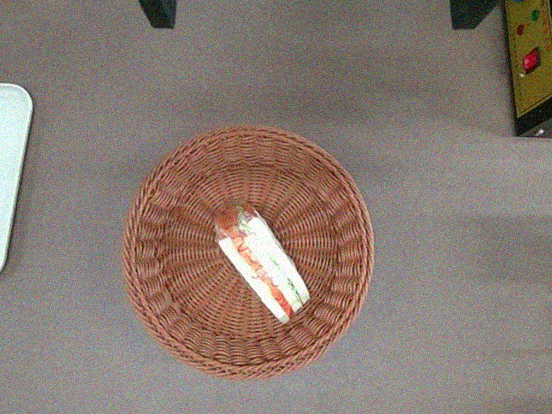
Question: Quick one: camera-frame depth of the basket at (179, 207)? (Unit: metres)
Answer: 0.597

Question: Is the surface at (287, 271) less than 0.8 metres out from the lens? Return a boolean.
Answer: true

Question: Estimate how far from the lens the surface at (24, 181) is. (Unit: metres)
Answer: 0.608

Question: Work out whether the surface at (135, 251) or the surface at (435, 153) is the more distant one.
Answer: surface at (435, 153)

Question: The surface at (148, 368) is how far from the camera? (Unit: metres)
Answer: 0.580

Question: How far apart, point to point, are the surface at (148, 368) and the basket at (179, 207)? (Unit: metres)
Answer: 0.198

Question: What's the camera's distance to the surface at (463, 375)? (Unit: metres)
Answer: 0.593

